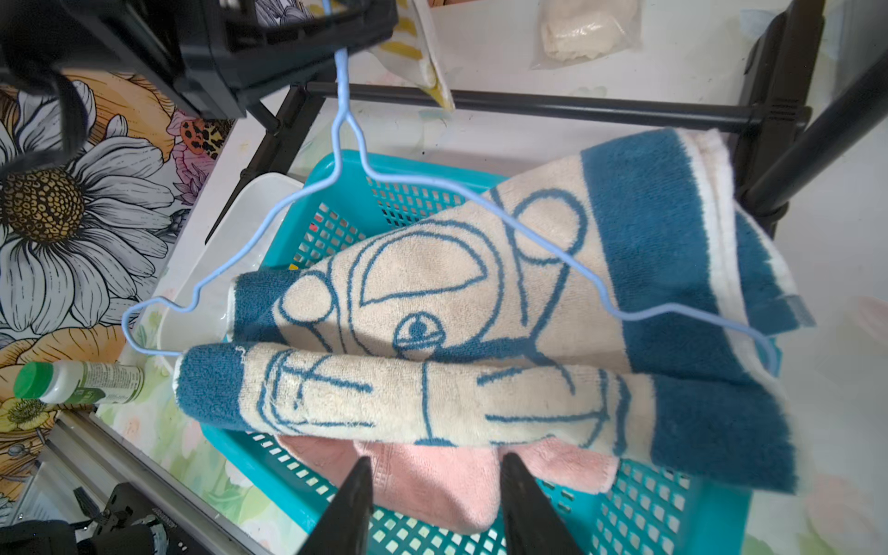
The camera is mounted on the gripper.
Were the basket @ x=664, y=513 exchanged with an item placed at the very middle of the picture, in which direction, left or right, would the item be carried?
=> right
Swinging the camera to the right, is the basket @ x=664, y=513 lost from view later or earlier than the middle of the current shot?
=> later
